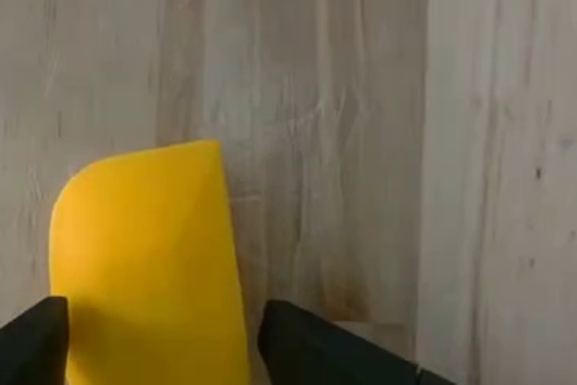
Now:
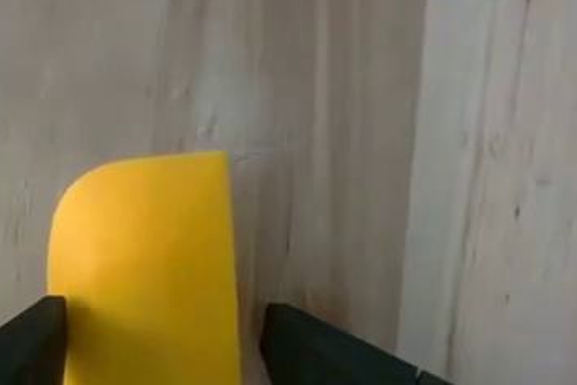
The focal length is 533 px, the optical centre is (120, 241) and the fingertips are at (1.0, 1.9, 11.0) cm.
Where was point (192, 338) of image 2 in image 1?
[197, 333]
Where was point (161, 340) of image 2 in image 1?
[166, 336]
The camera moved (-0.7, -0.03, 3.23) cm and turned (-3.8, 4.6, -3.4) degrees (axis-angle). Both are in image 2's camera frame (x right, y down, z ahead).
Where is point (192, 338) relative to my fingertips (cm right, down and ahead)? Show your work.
Match in image 1: (197, 333)
Lens distortion: small
Corrected for the turn = (197, 333) rotated by (3.8, -4.6, 3.4) degrees = (149, 299)
Disparity in x = 149 - 192 = -43 px
Pixels from centre = 149 - 120 = 29 px
Depth = (focal length × move right - pixels from centre × move ahead) / disparity = (533 × (-0.7) - 29 × 3.23) / (-43) = (-373.1 - 93.67) / (-43) = -466.77 / (-43) = 10.9 cm
Right of the camera = (x - centre x) × depth / focal length = (192 - 120) × 10.9 / 533 = 1.5 cm
Down from the camera = (y - centre y) × depth / focal length = (338 - 241) × 10.9 / 533 = 2.0 cm
Offset = (right, down, depth) - fingertips = (1.5, 2.0, 10.9) - (1.0, 1.9, 11.0) = (0.5, 0.1, -0.1) cm
Between the fingers? yes
